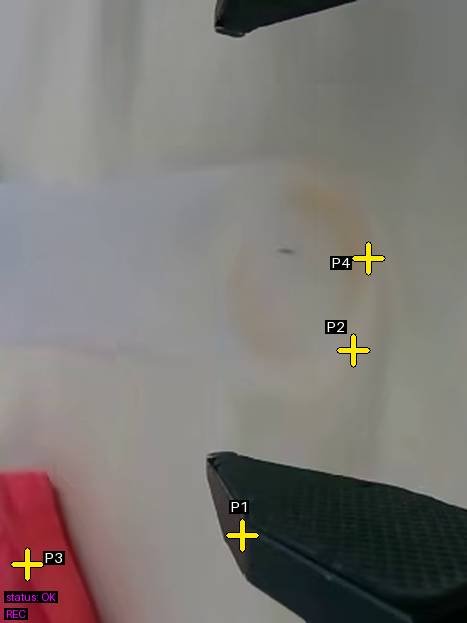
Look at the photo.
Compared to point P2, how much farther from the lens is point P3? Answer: 146 millimetres, approximately.
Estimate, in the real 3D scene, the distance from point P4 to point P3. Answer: Just about 271 millimetres.
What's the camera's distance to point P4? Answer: Close to 197 millimetres.
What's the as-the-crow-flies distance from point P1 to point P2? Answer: Best guess: 131 millimetres.
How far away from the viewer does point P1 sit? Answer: I'd estimate 77 millimetres.
